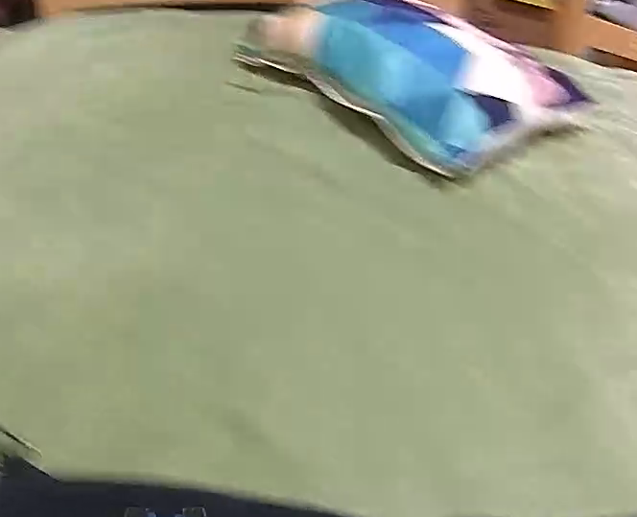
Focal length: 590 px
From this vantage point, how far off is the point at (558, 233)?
about 528 millimeters

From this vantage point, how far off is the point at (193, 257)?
about 421 millimeters

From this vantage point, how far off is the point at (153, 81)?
about 690 millimeters

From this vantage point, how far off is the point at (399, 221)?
about 495 millimeters

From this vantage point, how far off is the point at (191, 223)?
about 455 millimeters

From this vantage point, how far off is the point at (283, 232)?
about 459 millimeters

